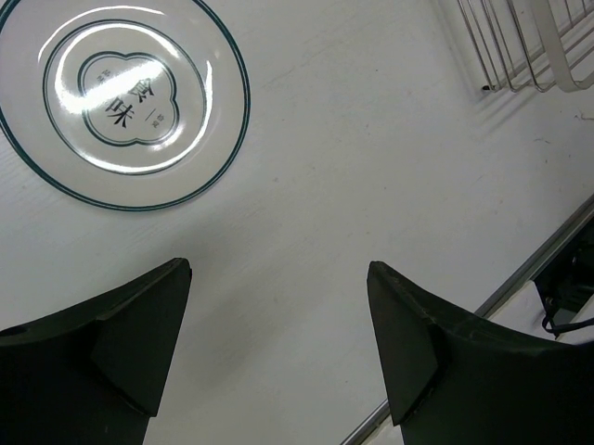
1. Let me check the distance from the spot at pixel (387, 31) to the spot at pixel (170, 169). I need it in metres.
It's about 0.262 m.
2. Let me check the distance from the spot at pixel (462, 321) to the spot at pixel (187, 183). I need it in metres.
It's about 0.275 m.
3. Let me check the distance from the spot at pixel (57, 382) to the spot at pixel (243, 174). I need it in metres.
It's about 0.280 m.
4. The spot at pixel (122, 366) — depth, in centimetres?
9.4 cm, roughly.
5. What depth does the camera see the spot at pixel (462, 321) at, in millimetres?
The spot at pixel (462, 321) sits about 84 mm away.
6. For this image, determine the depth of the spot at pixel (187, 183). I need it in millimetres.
Depth: 319 mm.
